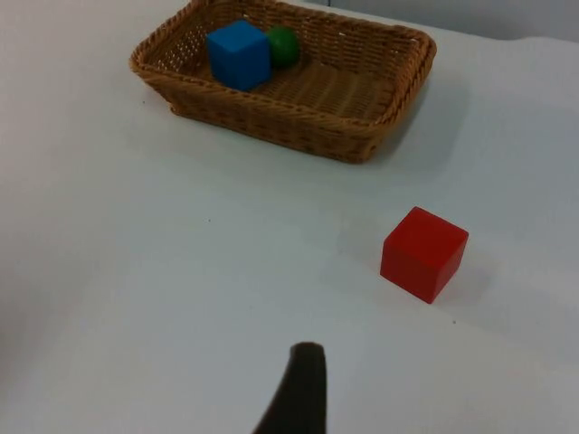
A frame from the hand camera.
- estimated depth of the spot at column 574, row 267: 47 cm.
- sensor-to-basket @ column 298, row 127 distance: 54 cm.
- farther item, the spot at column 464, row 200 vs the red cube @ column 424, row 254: The spot at column 464, row 200.
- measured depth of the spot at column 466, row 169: 55 cm.
